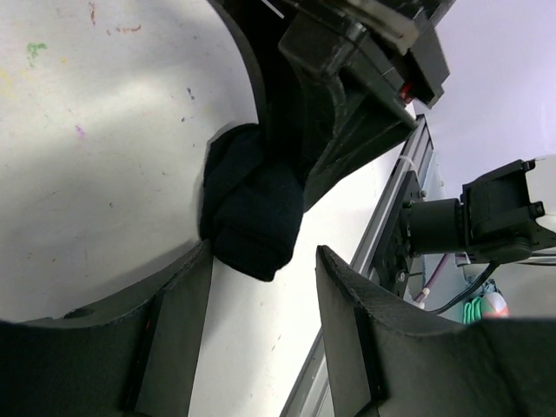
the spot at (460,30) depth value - 0.51 metres
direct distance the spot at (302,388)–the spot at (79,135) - 0.20 metres
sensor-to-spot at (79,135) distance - 0.13 metres
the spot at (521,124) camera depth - 0.55 metres
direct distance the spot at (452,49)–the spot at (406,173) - 0.24 metres
